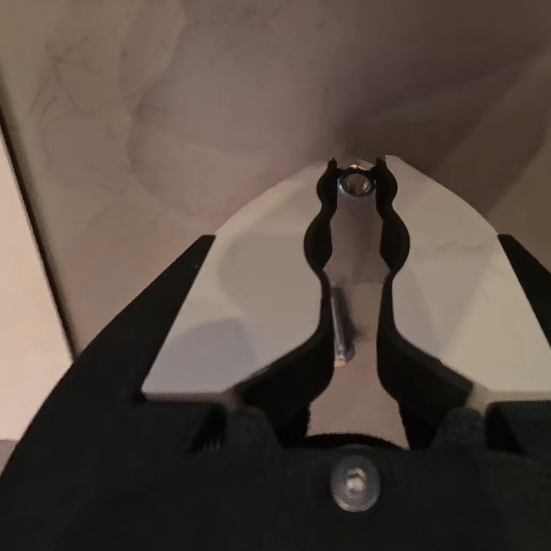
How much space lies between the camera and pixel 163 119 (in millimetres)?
154

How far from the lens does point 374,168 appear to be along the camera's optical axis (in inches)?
5.29

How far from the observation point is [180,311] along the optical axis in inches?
3.26

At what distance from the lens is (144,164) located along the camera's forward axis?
166mm

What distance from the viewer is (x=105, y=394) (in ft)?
0.24

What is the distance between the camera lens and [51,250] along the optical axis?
19.9 centimetres

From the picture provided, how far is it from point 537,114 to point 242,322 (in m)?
0.12

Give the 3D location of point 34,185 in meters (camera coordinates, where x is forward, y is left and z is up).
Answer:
(0.182, 0.093, 0.039)

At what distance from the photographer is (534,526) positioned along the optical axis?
47 millimetres

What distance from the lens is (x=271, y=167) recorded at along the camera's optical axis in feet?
0.51

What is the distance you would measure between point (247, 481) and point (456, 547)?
0.080 ft

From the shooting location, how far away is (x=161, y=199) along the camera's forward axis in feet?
0.57

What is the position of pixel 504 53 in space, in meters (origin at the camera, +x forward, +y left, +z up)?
(0.112, -0.075, 0.073)

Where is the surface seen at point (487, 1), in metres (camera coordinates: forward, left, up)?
(0.106, -0.066, 0.087)
